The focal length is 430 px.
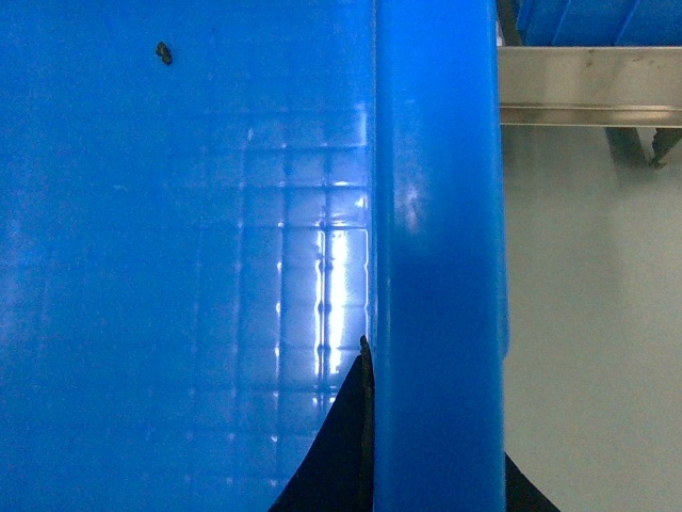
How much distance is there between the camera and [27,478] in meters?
0.204

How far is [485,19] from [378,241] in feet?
0.124

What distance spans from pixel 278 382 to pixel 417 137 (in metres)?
0.166

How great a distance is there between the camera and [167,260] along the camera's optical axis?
21.9 centimetres

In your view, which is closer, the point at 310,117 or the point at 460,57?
the point at 460,57

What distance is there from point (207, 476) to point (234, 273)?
0.097 m

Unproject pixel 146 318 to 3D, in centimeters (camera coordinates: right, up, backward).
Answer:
(-10.2, -2.7, -21.5)

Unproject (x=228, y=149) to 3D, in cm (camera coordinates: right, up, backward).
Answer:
(-6.4, 6.1, -22.7)

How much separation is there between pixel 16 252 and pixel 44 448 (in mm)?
103

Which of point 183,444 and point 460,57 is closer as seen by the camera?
point 460,57

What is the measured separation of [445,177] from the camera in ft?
0.206

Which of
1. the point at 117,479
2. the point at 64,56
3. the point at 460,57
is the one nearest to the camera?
the point at 460,57

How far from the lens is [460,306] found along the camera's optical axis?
6.1 centimetres

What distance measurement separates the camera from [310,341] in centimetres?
20.6

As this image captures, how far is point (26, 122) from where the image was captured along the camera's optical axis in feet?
0.778

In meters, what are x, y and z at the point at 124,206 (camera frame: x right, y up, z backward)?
(-0.119, 0.031, -0.225)

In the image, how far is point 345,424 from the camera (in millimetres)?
70

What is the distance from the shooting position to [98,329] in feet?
0.709

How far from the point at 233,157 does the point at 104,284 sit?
0.094 m

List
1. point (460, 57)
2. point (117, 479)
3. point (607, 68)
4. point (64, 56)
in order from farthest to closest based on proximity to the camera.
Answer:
point (607, 68)
point (64, 56)
point (117, 479)
point (460, 57)

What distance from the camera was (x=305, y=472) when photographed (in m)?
0.063

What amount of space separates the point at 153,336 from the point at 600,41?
54.6cm
